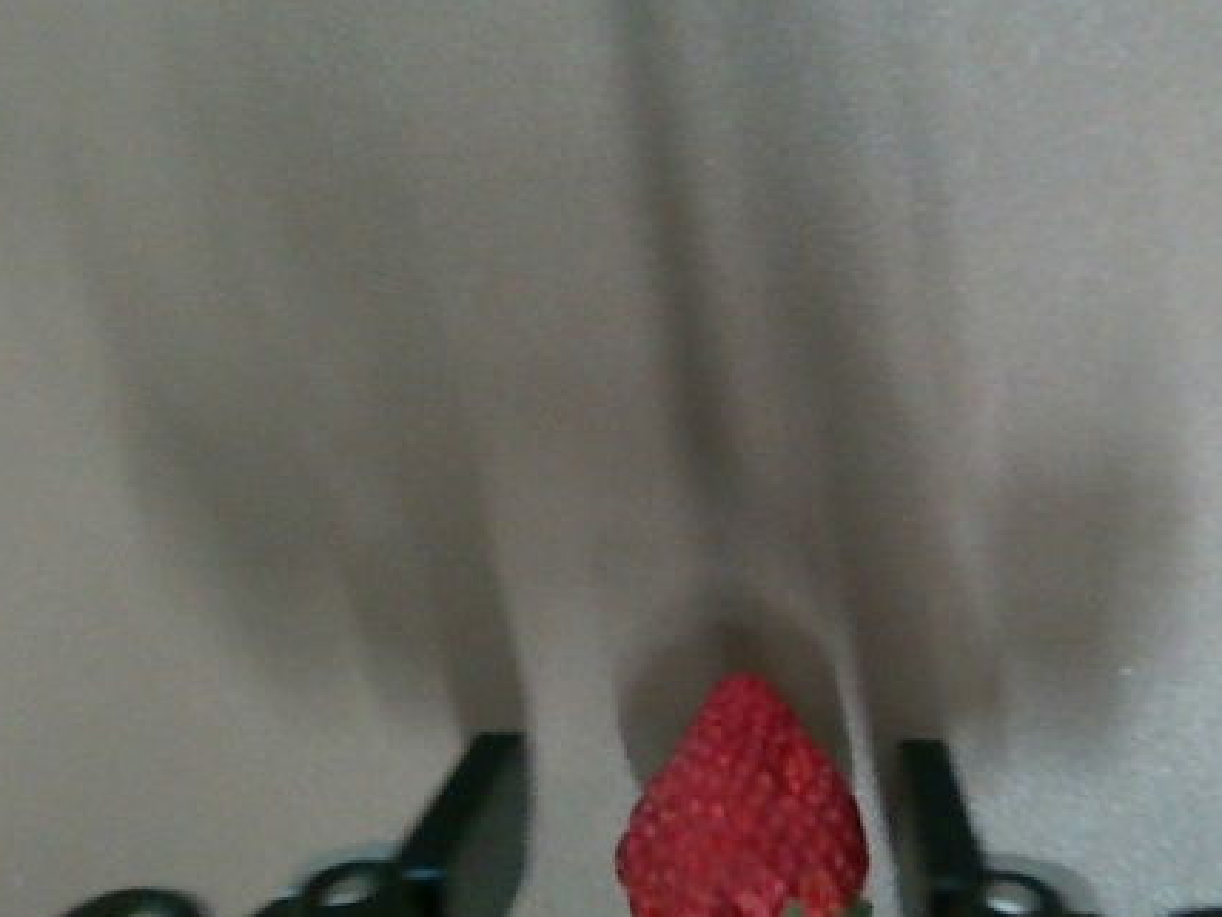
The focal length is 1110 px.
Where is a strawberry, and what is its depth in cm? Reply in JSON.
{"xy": [744, 838], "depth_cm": 12.8}
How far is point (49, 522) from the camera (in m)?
0.157
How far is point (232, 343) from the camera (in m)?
0.149
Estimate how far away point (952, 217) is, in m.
0.137
